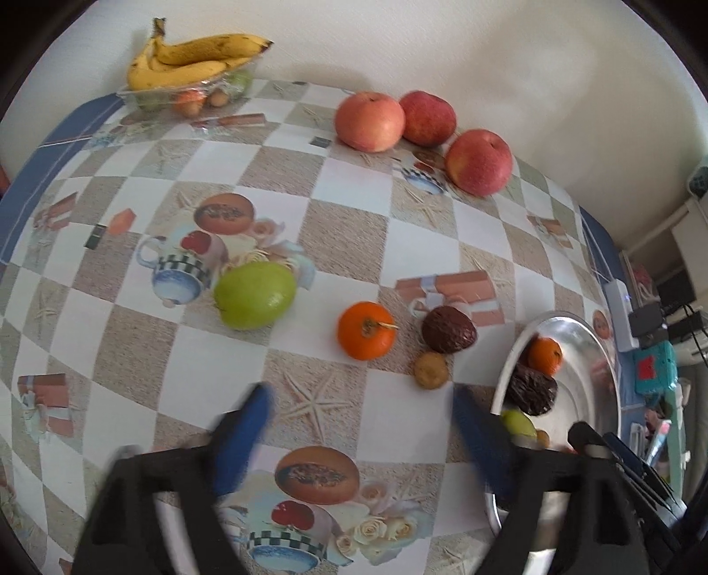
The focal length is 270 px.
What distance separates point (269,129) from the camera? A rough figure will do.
Relative to the camera, point (269,129) sits at a depth of 23 cm.
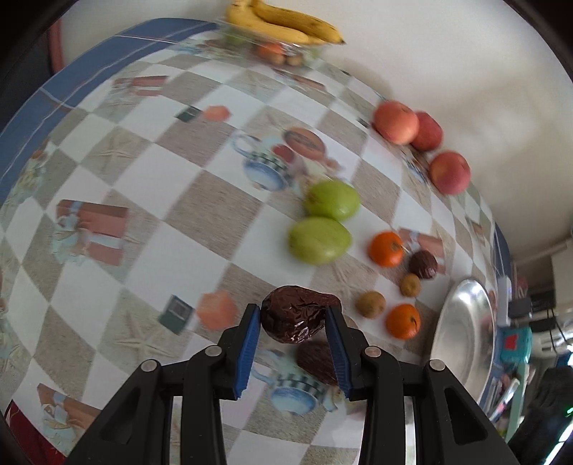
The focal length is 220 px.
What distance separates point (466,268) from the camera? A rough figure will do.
Relative to the camera, point (466,268) sits at a depth of 26 cm.
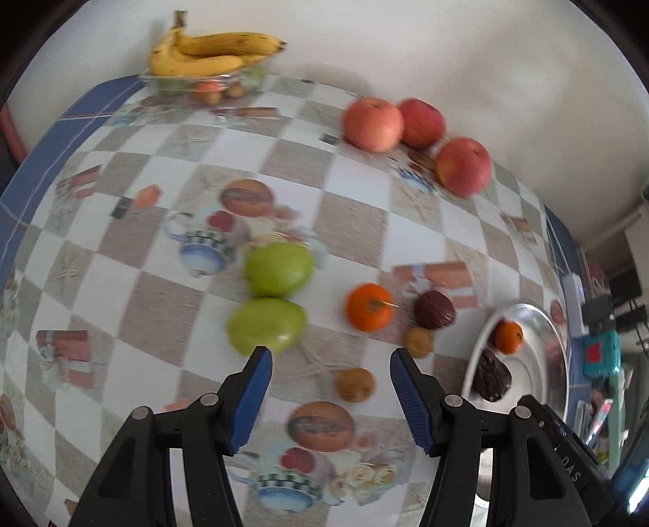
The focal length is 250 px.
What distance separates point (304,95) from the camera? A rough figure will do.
Relative to the camera, point (304,95) sits at a depth of 28 cm.
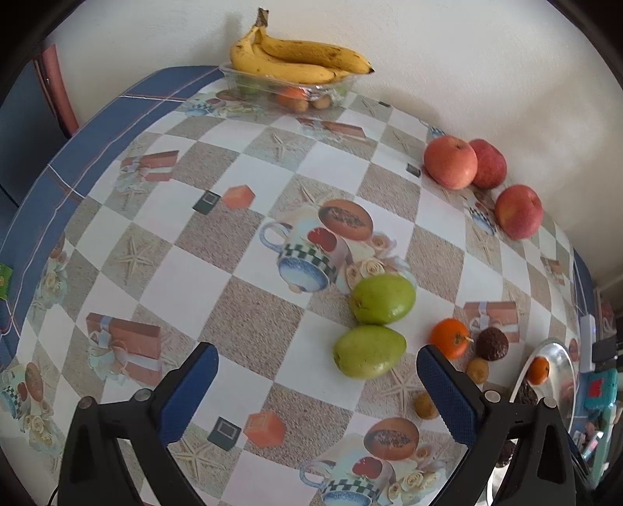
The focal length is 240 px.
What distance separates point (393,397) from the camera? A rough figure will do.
Relative to the camera, point (393,397) sits at a depth of 16 cm.
